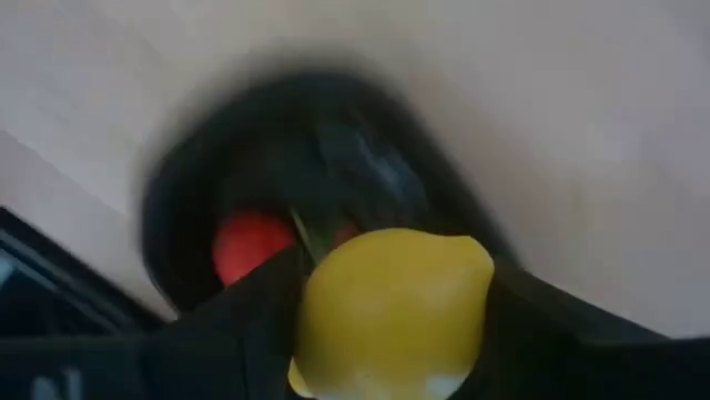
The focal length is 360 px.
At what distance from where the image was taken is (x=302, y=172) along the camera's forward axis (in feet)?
0.67

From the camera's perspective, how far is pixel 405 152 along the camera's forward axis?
19.9 cm

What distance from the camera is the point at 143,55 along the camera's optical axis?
194 millimetres

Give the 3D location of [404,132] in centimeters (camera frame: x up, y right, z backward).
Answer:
(3.6, 2.6, -19.7)

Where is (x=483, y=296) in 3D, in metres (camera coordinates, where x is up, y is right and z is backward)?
(-0.023, 0.030, -0.085)

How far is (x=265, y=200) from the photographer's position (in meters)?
0.21

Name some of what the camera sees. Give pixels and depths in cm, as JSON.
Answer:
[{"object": "yellow lemon", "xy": [387, 311], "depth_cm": 7.9}]

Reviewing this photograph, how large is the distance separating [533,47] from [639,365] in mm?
173

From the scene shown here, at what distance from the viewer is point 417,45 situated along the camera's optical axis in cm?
18.4

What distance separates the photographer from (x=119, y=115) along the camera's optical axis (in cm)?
20.5

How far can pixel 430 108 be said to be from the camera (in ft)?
0.63

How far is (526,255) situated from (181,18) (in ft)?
0.76

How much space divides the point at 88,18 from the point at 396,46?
0.540ft

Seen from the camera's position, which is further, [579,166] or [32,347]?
[579,166]

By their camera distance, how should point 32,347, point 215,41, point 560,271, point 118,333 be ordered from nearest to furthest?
point 32,347 → point 215,41 → point 560,271 → point 118,333

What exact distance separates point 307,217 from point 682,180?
0.21 m

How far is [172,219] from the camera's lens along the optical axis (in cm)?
18.6

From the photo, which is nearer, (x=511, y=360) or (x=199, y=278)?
(x=511, y=360)
